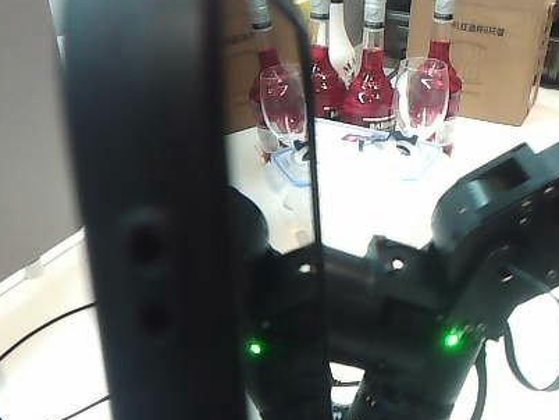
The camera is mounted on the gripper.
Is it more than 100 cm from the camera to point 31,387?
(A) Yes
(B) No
(B) No
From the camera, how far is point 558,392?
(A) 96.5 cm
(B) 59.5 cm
(B) 59.5 cm
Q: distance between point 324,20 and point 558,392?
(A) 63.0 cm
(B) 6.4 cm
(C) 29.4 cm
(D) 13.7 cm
(A) 63.0 cm
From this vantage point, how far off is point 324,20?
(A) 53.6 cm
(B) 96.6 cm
(B) 96.6 cm
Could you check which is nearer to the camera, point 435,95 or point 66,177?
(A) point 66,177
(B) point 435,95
(A) point 66,177
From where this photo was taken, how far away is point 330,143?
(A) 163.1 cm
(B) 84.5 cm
(B) 84.5 cm
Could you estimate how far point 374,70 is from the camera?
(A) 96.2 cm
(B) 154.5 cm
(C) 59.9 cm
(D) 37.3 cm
(A) 96.2 cm
